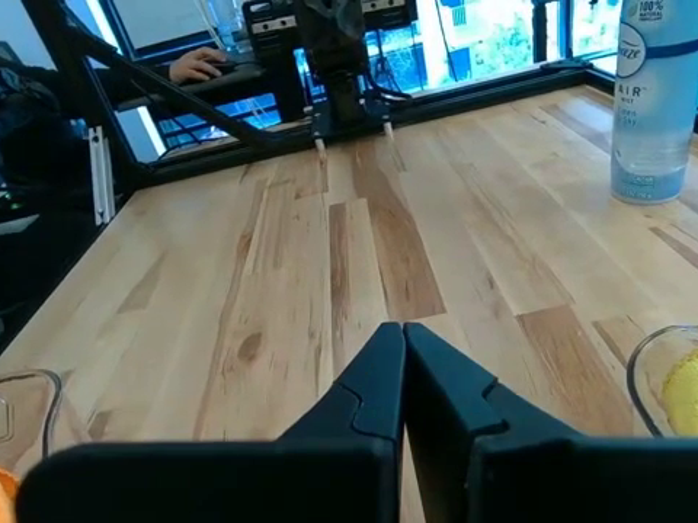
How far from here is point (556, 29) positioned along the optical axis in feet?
9.53

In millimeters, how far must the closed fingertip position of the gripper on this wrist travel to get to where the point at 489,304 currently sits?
257

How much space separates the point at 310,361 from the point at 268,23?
0.92 m

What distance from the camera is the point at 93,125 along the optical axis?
697mm

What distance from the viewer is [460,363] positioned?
8.1 centimetres

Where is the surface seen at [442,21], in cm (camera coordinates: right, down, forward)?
(69.2, -176.7, 344.2)

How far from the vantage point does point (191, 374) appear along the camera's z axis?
0.36 meters

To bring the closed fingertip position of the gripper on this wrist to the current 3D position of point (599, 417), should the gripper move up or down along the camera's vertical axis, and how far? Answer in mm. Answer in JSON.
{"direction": "down", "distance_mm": 66}

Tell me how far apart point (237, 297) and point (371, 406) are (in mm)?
384

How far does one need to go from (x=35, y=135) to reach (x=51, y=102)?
0.07 metres

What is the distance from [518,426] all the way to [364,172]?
57.1 centimetres

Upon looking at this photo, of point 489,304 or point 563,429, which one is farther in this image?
point 489,304

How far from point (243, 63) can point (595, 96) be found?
2.760 ft

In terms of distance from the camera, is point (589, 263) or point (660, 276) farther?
point (589, 263)

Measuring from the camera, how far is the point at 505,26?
331.5 cm

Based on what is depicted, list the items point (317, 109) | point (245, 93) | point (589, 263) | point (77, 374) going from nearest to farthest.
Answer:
point (589, 263), point (77, 374), point (317, 109), point (245, 93)

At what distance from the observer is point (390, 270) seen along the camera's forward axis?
41.5 centimetres

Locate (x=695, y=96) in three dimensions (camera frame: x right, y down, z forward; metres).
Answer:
(0.273, -0.130, 0.360)

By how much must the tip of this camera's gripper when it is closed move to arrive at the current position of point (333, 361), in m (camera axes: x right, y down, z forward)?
(-0.024, 0.052, 0.228)

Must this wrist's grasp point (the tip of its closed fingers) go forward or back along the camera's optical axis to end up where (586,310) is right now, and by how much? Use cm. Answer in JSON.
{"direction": "forward", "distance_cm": 21.0}

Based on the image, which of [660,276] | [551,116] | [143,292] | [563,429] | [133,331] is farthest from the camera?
[551,116]

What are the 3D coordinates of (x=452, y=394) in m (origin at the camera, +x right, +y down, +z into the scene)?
(0.016, 0.020, 0.070)

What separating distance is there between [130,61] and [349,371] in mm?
735

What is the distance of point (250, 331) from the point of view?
0.39 meters

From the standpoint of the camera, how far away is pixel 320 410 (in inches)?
2.61

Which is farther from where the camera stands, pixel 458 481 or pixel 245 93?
pixel 245 93

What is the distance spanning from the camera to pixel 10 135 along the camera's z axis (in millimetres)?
807
